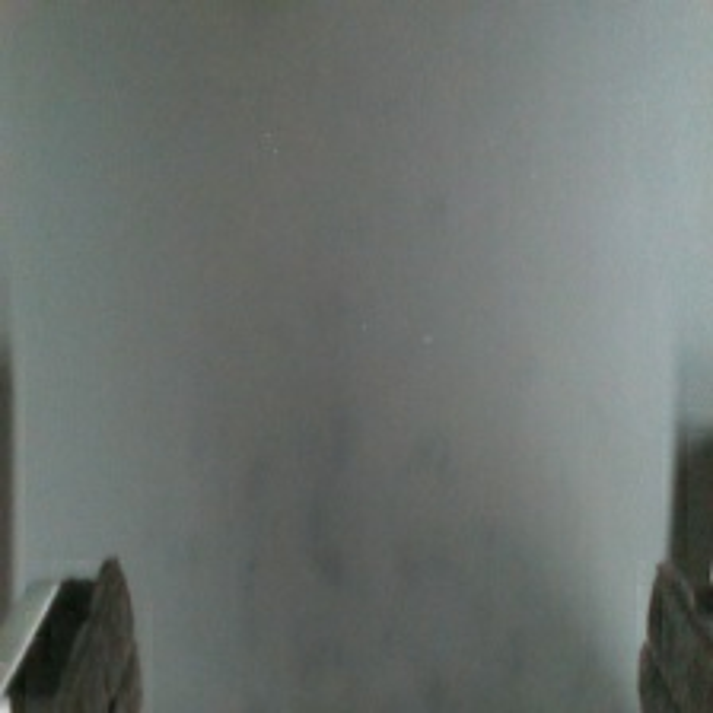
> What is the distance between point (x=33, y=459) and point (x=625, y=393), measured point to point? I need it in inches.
That's roughly 10.4 inches.
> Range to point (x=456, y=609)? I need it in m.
It's 0.224 metres away.
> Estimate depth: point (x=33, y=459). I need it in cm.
About 23.4 centimetres.
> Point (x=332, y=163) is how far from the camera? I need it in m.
Roughly 0.218 metres from the viewpoint.
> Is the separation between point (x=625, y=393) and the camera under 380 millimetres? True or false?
true
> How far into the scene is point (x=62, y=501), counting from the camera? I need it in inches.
About 9.2 inches.
